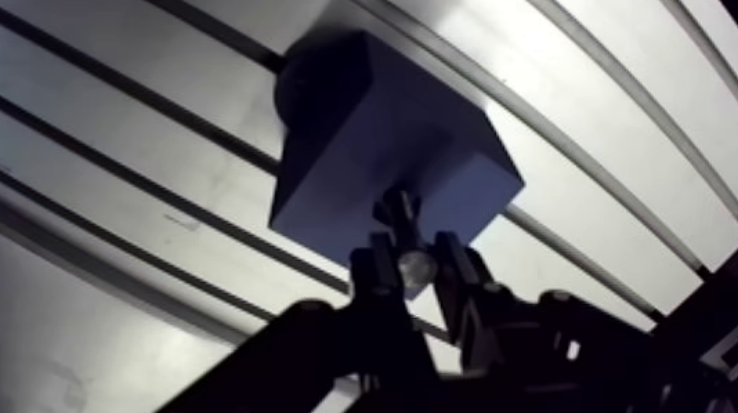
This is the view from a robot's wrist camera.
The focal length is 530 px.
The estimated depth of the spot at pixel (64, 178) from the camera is 0.271 metres.
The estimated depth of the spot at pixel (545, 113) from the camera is 0.263 metres.
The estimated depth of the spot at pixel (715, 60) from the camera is 0.254 metres.
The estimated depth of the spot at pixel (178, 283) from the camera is 0.320 metres.
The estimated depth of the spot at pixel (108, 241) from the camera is 0.300 metres.
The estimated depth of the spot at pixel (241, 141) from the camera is 0.273 metres.
